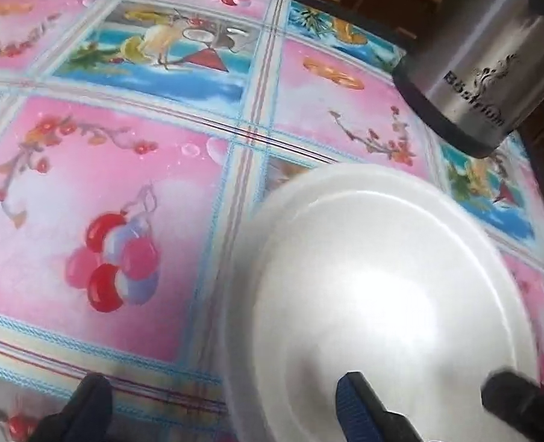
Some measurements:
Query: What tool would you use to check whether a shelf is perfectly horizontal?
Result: A spirit level
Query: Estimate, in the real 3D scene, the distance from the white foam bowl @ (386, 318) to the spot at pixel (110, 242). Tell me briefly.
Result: Best guess: 0.130 m.
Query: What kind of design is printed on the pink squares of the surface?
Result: The pink squares show fruit, including a cluster of round red and bluish berries or cherries.
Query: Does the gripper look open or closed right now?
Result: The gripper looks open, as its dark tips are spread apart along the bottom of the view.
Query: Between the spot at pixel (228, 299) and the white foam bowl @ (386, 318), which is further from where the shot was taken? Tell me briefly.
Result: Farther: the white foam bowl @ (386, 318)
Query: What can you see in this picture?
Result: There is a white bowl, a shiny metallic cylindrical object, a colourful covering beneath them, and some dark gripper tips at the bottom edge.
